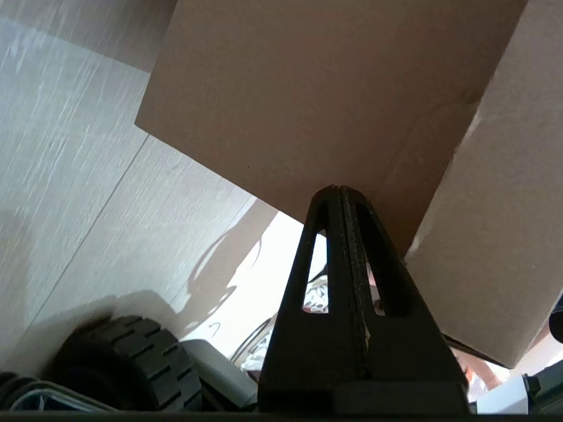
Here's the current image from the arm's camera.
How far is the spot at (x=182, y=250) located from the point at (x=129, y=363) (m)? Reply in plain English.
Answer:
Between the spot at (x=182, y=250) and the point at (x=129, y=363), the distance is 0.118 metres.
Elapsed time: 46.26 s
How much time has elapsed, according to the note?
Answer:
The elapsed time is 46.26 s.
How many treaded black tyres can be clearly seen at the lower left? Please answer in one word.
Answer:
One
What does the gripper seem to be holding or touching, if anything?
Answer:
Possibly touching the cardboard
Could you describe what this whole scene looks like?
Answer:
The view looks down past a black gripper with triangular cut-outs toward brown cardboard and a pale wood-look floor. A chunky black wheel with a treaded tyre sits at the lower left, and bright light casts shadows across the floor. Some shiny and reddish items are partly visible behind the gripper.
